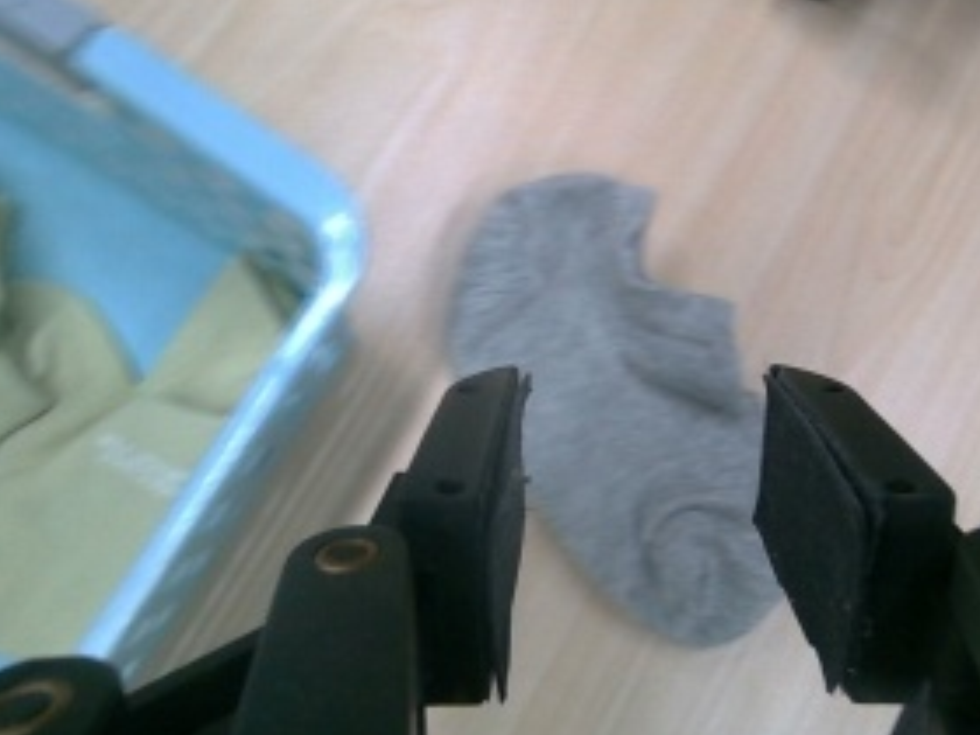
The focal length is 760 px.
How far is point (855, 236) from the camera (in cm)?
25.6
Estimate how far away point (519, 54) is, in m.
0.242
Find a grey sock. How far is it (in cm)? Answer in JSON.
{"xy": [645, 414], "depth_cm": 22.9}
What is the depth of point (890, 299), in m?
0.256
